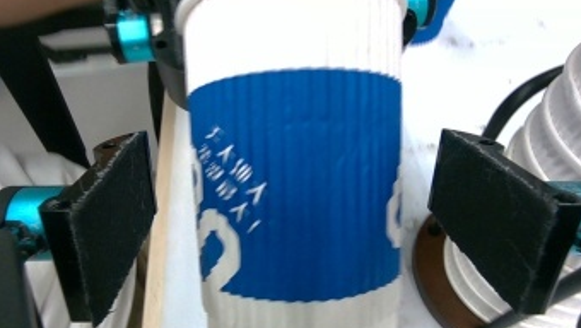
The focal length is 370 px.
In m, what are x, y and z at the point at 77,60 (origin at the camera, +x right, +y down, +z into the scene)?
(-0.841, -0.410, 1.412)

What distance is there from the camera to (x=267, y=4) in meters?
0.09

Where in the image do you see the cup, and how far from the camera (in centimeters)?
[298,164], 8.6 centimeters

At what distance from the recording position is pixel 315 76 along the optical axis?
0.09 m

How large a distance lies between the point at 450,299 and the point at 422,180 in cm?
9.5

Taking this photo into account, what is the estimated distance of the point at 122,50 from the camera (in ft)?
0.38

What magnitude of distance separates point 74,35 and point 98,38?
0.383ft

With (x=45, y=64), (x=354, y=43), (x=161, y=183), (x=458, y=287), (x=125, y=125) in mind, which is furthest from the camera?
(x=125, y=125)

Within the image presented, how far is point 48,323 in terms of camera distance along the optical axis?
0.25 metres

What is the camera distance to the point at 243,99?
86 mm

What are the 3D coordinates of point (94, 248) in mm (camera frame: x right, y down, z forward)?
(-39, 17, 71)

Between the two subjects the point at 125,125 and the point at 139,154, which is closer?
the point at 139,154

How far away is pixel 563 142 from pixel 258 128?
111mm

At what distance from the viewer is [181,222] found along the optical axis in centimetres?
26.6

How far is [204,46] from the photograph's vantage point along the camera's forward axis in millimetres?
93

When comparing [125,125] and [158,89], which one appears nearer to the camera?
[158,89]

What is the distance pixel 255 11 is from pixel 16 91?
0.46 m

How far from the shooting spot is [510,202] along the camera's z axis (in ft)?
0.26
